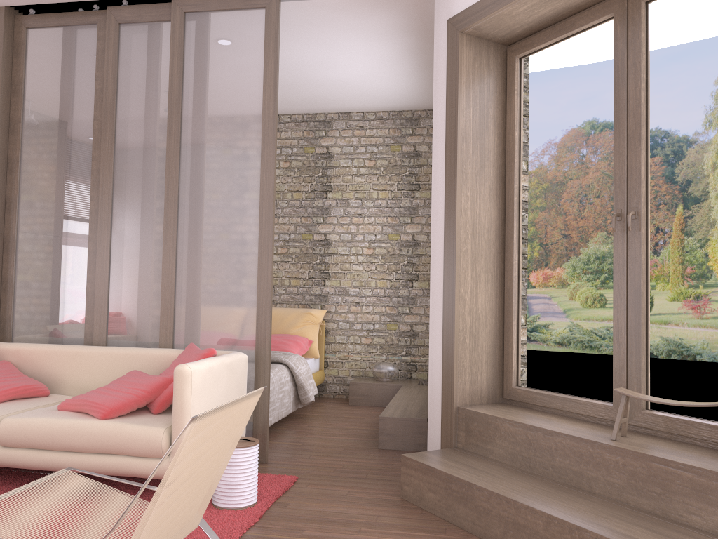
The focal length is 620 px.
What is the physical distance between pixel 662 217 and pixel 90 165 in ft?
12.6

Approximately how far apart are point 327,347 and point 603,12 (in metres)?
4.61

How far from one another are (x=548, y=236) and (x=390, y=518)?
1810mm

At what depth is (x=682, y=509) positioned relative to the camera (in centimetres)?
249

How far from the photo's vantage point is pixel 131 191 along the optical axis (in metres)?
4.48

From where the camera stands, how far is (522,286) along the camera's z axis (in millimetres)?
3803

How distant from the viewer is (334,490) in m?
3.59

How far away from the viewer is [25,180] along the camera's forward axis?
15.4ft

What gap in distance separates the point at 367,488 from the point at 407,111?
4.55 metres

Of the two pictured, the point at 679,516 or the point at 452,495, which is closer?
the point at 679,516

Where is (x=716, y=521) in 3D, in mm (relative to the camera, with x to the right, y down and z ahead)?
(1365, 961, 2376)

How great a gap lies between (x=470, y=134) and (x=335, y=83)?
2720mm

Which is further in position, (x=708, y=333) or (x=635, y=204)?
(x=635, y=204)

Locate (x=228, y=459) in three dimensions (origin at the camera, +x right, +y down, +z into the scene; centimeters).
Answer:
(-51, 74, 242)

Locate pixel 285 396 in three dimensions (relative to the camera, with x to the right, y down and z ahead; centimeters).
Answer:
(-63, 108, 531)

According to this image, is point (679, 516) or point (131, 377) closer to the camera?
point (679, 516)

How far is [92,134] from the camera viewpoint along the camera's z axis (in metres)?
4.61

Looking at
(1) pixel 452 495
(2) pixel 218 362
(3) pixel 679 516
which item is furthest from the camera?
(2) pixel 218 362

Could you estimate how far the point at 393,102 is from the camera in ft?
22.1

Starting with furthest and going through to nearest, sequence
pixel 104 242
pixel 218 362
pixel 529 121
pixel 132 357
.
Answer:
pixel 104 242 > pixel 132 357 > pixel 529 121 > pixel 218 362

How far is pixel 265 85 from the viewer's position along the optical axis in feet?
14.1

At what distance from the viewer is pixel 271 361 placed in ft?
18.4

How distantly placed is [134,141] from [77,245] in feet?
2.89
